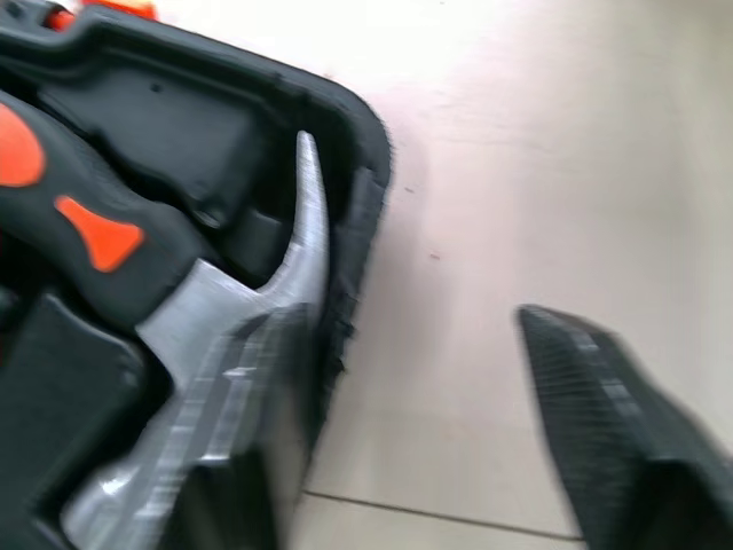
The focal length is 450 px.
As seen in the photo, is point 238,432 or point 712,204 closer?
point 238,432

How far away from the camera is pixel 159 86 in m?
0.124

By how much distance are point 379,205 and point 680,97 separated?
0.382 ft

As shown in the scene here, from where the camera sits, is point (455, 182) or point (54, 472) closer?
point (54, 472)

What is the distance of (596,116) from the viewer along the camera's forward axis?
0.145 meters

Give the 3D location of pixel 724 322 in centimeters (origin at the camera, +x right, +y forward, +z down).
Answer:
(10.3, 12.6, 1.2)

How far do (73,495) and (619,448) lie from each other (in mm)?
108

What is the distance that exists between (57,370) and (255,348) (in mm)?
62

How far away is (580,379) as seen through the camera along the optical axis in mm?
73

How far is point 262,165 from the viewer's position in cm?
12.1

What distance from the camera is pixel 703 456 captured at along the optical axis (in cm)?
5.9

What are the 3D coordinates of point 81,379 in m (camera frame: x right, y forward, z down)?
(-0.064, 0.102, 0.023)

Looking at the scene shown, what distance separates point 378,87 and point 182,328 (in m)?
0.097

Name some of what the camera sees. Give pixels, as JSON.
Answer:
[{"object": "hammer", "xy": [230, 334]}]

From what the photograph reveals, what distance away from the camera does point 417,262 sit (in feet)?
0.424

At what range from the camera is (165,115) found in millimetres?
121

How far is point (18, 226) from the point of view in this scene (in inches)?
4.20

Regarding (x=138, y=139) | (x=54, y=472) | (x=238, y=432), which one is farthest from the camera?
(x=138, y=139)
